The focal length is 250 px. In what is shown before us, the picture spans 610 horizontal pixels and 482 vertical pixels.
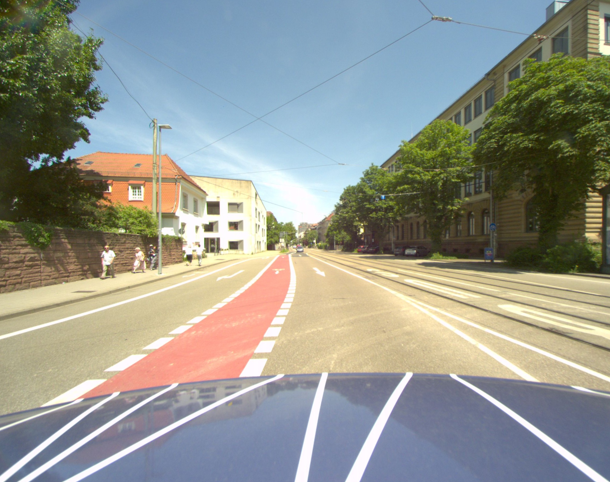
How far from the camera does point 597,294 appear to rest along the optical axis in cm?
738

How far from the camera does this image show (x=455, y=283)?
395 inches

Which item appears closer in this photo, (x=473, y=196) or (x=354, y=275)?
(x=354, y=275)

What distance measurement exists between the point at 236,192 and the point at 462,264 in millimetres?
38722

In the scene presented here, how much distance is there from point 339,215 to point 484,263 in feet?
123

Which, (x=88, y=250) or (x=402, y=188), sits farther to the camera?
(x=402, y=188)

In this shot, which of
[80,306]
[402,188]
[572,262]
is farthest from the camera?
[402,188]

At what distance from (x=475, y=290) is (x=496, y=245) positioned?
19.6m

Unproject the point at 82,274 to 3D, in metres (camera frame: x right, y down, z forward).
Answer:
(-10.36, 1.61, 12.70)

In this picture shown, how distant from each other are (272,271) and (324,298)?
8.97 metres

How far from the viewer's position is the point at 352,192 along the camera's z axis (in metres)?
56.2

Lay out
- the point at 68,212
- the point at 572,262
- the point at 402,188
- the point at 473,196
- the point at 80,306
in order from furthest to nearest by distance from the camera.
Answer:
1. the point at 473,196
2. the point at 402,188
3. the point at 68,212
4. the point at 572,262
5. the point at 80,306

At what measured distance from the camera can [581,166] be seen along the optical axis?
1184 cm

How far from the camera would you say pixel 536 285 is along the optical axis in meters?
9.19

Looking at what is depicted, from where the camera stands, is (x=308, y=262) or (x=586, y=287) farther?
(x=308, y=262)

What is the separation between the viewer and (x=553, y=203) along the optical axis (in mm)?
13798

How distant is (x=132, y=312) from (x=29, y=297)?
4873 millimetres

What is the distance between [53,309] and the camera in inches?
314

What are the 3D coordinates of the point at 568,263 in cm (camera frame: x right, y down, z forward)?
(1441, 122, 1235)

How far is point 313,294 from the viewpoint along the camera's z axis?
8791 mm

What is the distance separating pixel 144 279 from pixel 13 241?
4949 millimetres

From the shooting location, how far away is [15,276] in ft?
32.1

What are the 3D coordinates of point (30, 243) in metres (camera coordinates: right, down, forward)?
(-10.19, 0.12, 10.31)
